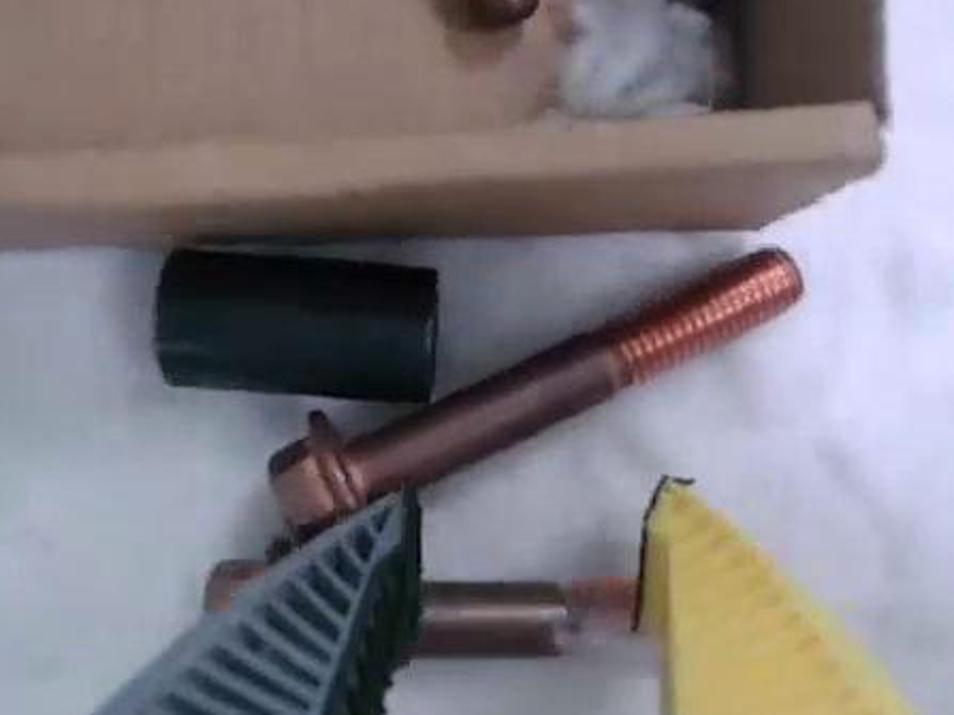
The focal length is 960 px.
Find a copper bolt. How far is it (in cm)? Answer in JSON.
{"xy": [325, 477], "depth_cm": 15.1}
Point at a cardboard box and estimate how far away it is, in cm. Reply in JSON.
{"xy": [295, 43], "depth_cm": 17.1}
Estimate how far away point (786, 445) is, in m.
0.185
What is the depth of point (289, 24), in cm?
17.1
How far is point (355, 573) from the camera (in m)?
0.115
